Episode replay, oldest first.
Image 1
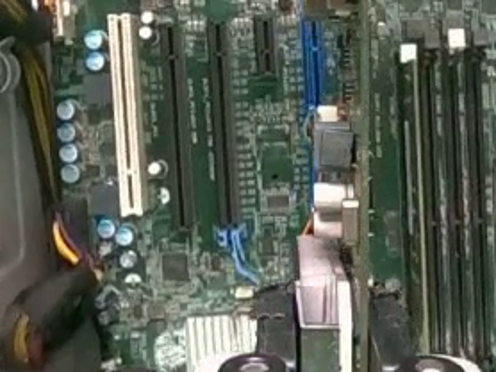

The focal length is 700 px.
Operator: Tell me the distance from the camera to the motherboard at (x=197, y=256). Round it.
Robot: The camera is 32 cm from the motherboard at (x=197, y=256).
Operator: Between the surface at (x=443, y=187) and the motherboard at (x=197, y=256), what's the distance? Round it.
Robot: Looks like 11 cm.
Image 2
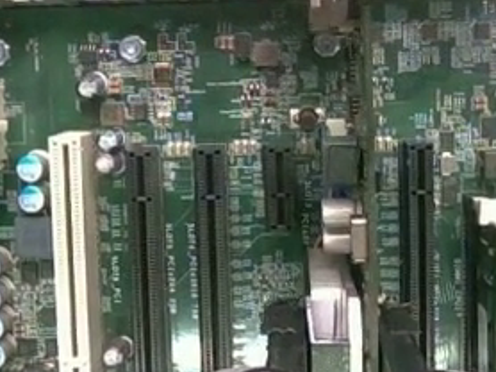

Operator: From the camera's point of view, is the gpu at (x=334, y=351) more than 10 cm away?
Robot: yes
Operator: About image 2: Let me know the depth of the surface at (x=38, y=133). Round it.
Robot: About 21 cm from the camera.
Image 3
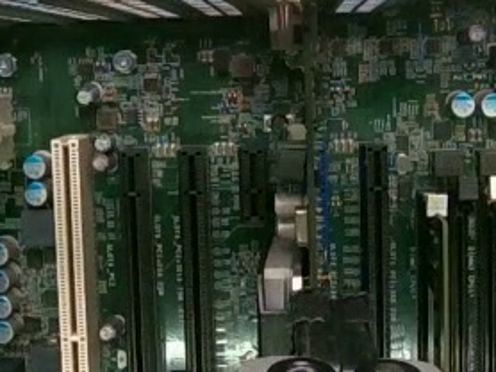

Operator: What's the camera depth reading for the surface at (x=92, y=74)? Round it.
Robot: The depth is 24 cm.
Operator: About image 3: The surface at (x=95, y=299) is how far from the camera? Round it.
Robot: Its depth is about 25 cm.
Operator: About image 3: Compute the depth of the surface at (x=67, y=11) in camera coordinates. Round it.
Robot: 19 cm, roughly.
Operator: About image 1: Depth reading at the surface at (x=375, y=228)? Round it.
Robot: Around 31 cm.
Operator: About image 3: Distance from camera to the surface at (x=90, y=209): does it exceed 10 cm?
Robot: yes
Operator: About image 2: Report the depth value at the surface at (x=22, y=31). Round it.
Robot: It's about 21 cm away.
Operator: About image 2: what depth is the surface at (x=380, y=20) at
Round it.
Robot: About 20 cm from the camera.
